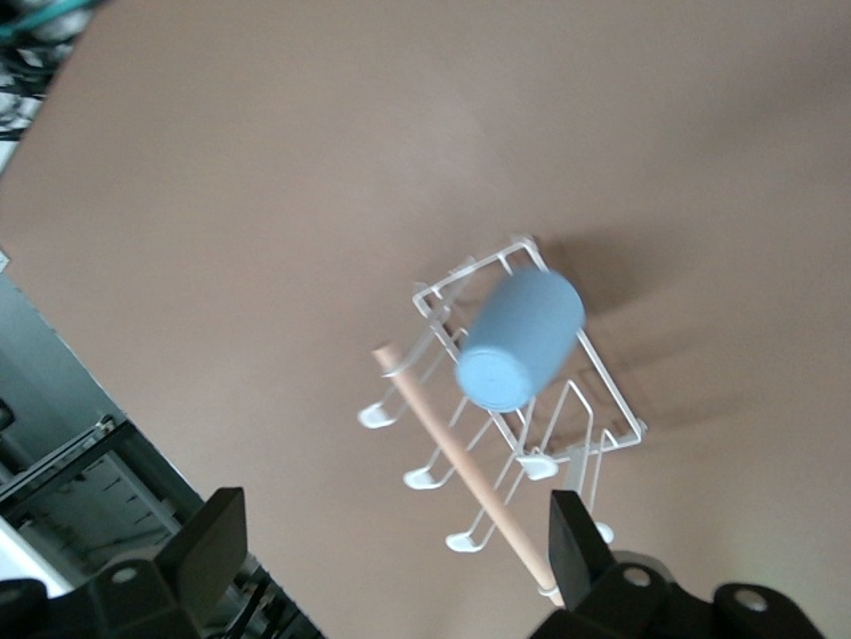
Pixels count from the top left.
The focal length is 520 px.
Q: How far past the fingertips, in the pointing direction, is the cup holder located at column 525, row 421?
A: 36.8 cm.
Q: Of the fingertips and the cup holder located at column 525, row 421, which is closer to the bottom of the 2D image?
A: The fingertips.
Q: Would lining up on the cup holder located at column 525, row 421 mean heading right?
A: Yes
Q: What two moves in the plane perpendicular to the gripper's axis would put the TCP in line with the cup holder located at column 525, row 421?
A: Right by 11.0 cm; down by 7.0 cm.
